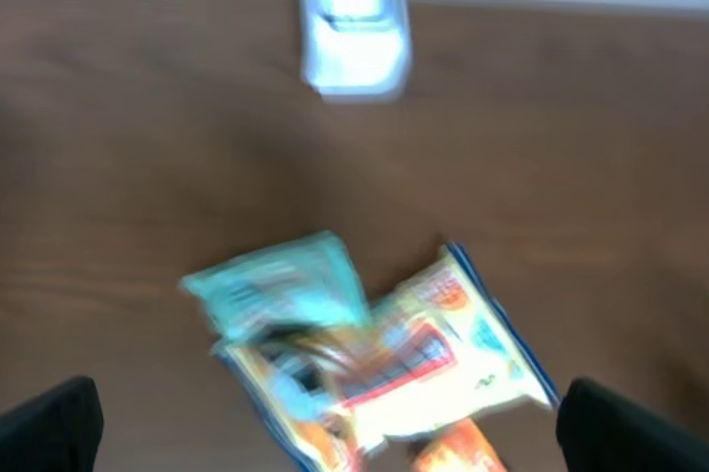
[request] What about the pale green packet located at 288,285, within 5 inches of the jaw tips? Write 1 for yes and 0 for no.
[reply] 0
